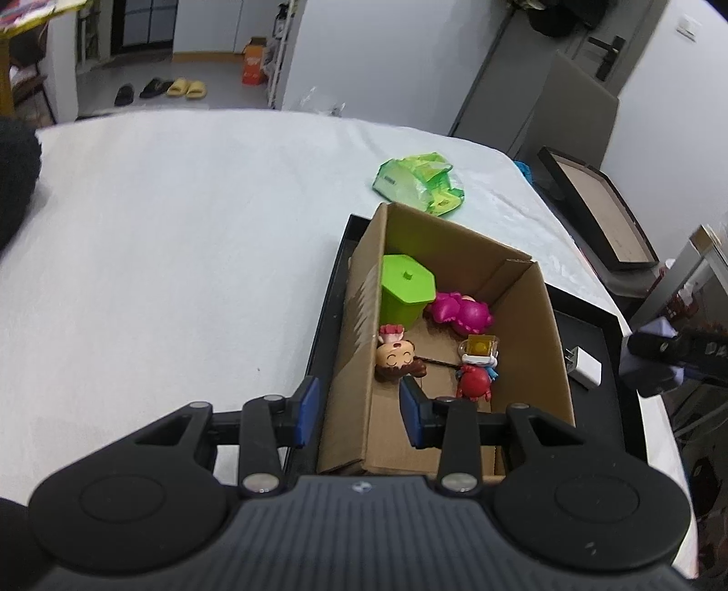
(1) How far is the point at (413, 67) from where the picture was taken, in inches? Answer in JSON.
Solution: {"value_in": 49.5}
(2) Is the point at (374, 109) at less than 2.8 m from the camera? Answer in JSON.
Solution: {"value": true}
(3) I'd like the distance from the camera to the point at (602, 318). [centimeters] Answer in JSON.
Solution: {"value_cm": 39.2}
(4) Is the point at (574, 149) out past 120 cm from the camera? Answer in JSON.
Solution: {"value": false}
